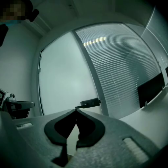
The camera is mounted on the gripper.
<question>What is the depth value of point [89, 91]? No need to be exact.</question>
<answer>~507 millimeters.</answer>
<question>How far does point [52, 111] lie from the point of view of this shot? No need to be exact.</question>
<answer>~537 millimeters.</answer>
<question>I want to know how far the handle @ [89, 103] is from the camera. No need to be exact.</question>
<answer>~429 millimeters.</answer>
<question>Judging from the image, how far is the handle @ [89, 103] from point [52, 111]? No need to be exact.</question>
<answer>~526 millimeters.</answer>
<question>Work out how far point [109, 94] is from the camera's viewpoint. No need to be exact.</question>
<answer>~476 millimeters.</answer>
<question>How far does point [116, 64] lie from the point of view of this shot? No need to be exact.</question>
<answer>~499 millimeters.</answer>
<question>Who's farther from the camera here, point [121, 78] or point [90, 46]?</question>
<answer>Point [90, 46].</answer>
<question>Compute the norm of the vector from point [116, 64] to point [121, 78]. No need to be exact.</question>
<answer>~162 millimeters.</answer>
